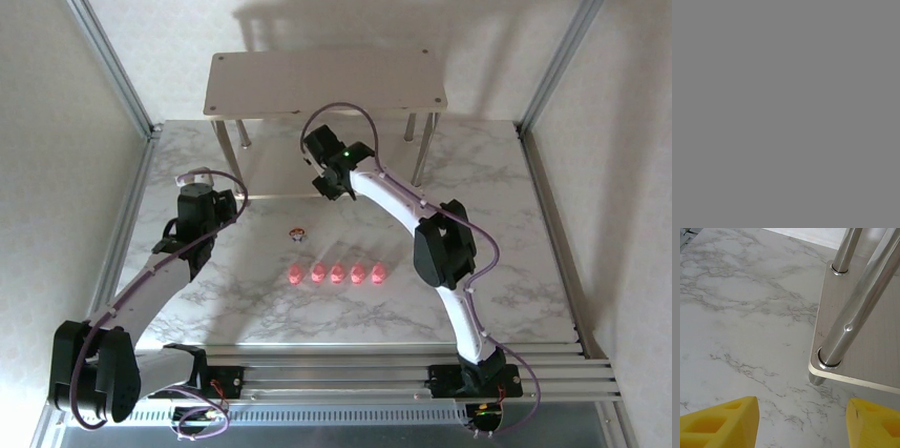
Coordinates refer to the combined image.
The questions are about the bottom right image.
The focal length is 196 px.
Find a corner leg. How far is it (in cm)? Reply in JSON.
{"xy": [852, 312], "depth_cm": 14.7}
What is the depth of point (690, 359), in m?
0.263
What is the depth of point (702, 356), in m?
0.268
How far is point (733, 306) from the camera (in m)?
0.318
